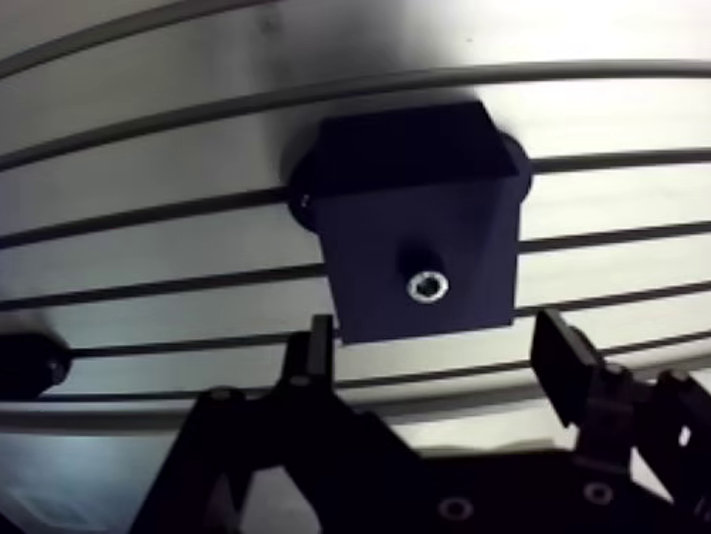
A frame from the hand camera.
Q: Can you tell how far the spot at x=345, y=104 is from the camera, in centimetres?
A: 23.9 cm
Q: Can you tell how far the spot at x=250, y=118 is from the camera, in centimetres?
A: 24.2 cm
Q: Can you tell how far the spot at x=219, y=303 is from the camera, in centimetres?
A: 31.4 cm
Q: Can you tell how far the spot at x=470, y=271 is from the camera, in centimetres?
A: 20.8 cm
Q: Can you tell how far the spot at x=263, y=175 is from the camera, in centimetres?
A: 26.1 cm
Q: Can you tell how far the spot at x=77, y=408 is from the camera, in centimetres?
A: 38.7 cm
